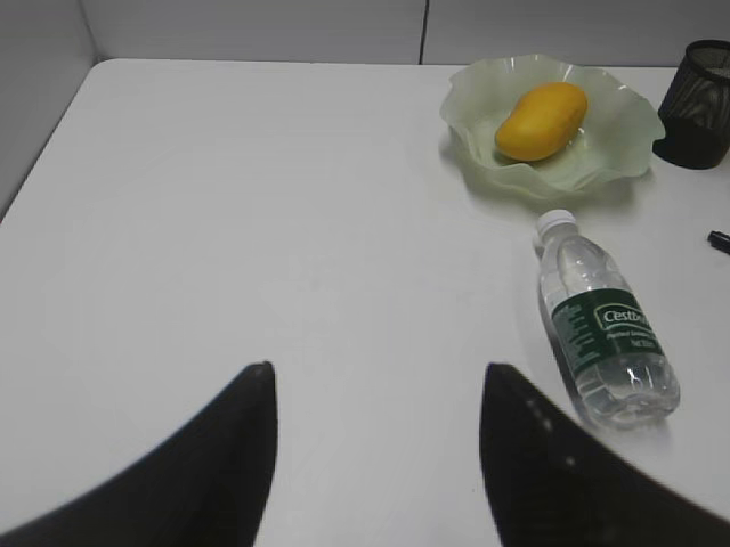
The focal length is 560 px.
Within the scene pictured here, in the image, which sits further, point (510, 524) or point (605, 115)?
point (605, 115)

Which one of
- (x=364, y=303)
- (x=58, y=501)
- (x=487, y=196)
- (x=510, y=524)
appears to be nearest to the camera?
(x=510, y=524)

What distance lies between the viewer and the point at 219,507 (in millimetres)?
82

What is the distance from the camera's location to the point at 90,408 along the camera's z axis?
1.215 ft

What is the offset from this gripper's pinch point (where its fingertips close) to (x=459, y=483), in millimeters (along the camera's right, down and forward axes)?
(55, 106, 226)

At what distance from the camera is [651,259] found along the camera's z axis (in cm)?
48.6

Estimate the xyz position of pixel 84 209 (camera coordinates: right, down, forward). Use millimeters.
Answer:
(-247, -40, 499)

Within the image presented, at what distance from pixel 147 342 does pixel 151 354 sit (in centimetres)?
1.2

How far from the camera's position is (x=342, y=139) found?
589mm

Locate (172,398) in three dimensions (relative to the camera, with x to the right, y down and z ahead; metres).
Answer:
(-0.129, 0.097, 0.377)

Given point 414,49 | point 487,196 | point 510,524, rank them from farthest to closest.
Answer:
point 414,49
point 487,196
point 510,524

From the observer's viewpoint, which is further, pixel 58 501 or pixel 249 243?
pixel 249 243

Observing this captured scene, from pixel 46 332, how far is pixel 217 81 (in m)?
0.363

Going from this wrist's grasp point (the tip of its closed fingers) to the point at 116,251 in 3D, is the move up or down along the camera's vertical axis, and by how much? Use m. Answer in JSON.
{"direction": "up", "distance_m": 0.038}

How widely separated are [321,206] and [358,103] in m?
0.181

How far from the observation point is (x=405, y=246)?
1.588 feet

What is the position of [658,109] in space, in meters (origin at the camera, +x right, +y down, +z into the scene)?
(0.306, -0.150, 0.590)

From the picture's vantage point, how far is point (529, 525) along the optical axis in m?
0.089

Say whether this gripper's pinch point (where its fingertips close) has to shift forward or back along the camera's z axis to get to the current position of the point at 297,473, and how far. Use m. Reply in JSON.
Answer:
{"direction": "forward", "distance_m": 0.226}

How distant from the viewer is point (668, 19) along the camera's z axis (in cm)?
68.5

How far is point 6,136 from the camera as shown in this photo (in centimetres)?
49.3

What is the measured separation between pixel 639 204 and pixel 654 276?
9.4 cm

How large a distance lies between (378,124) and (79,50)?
13.45 inches

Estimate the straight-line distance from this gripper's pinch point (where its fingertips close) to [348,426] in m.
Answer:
0.261

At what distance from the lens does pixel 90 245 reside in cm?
46.9

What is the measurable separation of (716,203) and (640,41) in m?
0.270
